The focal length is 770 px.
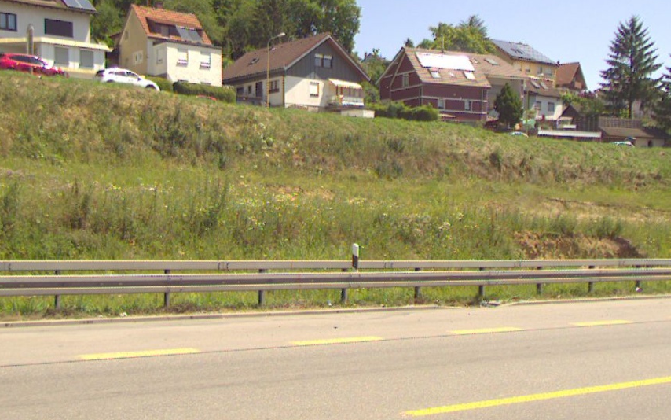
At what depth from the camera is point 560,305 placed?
16.5 metres

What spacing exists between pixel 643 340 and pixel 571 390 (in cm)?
426

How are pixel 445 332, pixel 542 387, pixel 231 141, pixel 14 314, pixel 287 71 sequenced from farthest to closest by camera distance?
pixel 287 71, pixel 231 141, pixel 445 332, pixel 542 387, pixel 14 314

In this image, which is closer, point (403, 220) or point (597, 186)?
point (403, 220)

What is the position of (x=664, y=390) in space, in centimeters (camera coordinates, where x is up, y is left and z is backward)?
(-168, -313, -790)

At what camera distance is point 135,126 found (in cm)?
3840

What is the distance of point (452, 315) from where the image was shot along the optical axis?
45.7ft

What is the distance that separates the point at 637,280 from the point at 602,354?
42.1 ft

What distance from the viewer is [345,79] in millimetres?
79095

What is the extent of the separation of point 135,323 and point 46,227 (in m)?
6.24

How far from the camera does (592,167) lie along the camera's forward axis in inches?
2733

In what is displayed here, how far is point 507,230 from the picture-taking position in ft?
91.7

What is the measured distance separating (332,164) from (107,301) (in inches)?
1365

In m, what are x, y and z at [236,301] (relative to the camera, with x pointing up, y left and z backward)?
(-1.63, 1.85, -14.18)

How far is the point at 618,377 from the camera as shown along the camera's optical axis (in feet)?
27.8

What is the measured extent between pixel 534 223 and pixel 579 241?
1879mm

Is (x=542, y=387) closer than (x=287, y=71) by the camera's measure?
Yes

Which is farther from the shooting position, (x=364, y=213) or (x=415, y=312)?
(x=364, y=213)

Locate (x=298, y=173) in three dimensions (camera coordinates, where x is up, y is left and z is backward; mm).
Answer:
(1979, 2164, -43378)

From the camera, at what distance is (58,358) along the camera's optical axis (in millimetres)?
8139

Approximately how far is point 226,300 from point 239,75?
67.4 meters

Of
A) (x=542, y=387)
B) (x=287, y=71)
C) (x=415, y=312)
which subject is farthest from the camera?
(x=287, y=71)

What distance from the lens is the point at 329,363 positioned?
850 cm
